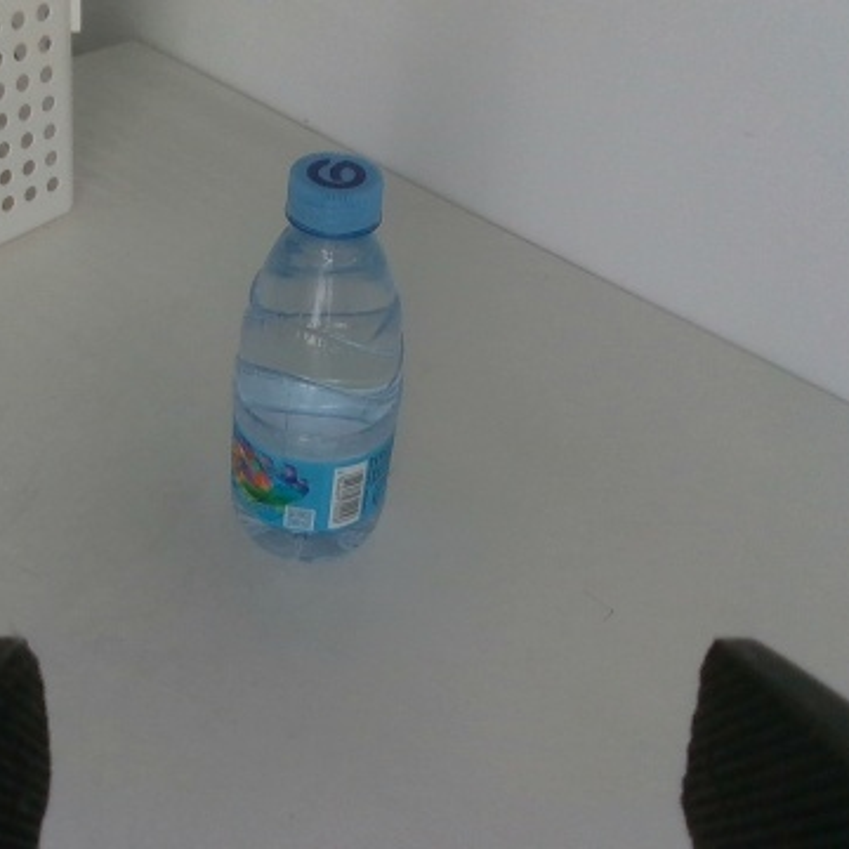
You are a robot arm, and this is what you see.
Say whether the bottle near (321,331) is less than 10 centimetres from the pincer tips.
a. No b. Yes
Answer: a. No
